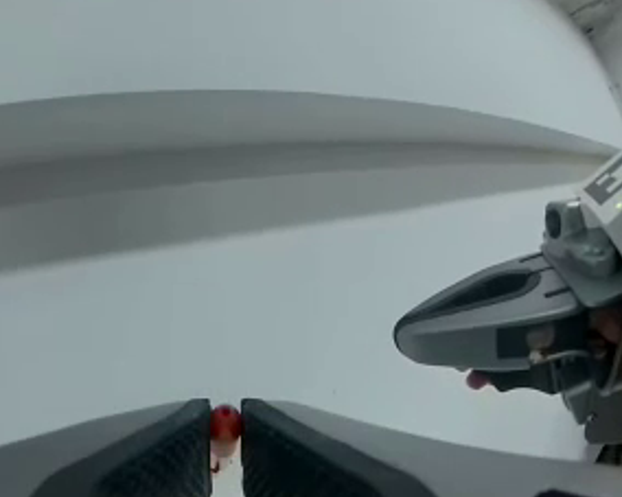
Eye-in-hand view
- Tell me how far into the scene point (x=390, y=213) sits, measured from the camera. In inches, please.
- It's 26.9in away.
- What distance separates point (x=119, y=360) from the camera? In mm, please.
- Maybe 373mm.
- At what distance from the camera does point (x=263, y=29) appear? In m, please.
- It's about 0.396m away.
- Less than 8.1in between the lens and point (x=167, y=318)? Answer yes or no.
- no
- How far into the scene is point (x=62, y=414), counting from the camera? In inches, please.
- 12.5in or so.
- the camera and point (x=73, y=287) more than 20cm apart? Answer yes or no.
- yes
